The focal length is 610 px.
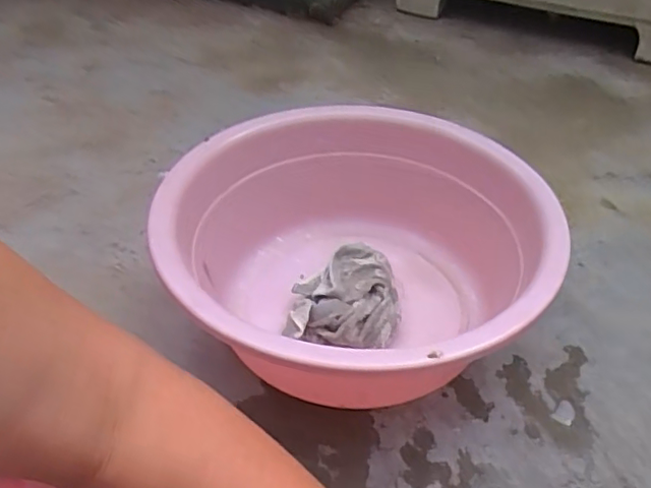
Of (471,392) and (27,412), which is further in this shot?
(471,392)

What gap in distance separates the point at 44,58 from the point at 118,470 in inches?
45.04

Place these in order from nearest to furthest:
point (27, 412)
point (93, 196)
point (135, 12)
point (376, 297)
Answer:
point (27, 412) < point (376, 297) < point (93, 196) < point (135, 12)

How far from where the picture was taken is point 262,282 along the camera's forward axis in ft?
2.655

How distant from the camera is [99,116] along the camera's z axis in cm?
108.3

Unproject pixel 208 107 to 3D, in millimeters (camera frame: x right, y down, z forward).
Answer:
(-208, -243, 1092)

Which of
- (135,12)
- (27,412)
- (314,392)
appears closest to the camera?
(27,412)

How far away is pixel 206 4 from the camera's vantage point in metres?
1.405

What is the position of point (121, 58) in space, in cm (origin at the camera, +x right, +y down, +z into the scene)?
(-40.7, -37.2, 124.0)

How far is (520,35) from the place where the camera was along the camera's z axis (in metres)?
1.350

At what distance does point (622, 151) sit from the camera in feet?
3.522

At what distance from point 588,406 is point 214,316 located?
427 mm

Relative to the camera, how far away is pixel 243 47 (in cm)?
127.7

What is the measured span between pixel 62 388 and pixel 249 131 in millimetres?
572

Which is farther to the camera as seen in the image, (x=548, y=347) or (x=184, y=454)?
(x=548, y=347)

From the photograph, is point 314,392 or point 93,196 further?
point 93,196

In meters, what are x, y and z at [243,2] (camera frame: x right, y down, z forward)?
(-0.183, -0.544, 1.380)

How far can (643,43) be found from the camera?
1349 millimetres

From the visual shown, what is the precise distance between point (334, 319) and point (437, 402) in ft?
0.484

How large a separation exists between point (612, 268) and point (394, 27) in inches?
31.55

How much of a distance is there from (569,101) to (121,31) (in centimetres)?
93.1

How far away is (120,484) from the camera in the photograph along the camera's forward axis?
266 millimetres

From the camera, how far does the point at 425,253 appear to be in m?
0.837
